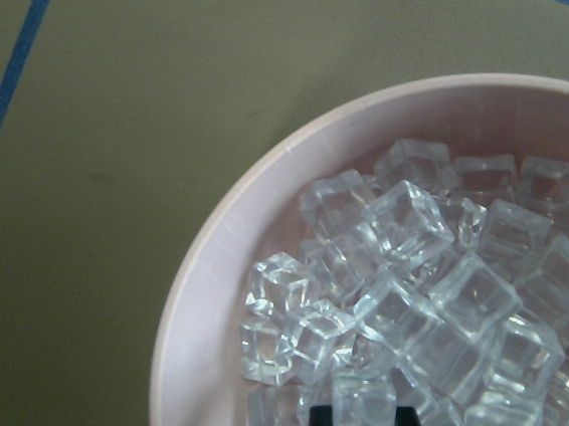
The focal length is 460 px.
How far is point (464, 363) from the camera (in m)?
0.171
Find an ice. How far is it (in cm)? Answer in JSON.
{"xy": [418, 162], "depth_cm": 18.8}
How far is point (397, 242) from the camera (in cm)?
17.4
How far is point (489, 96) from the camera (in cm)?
14.3
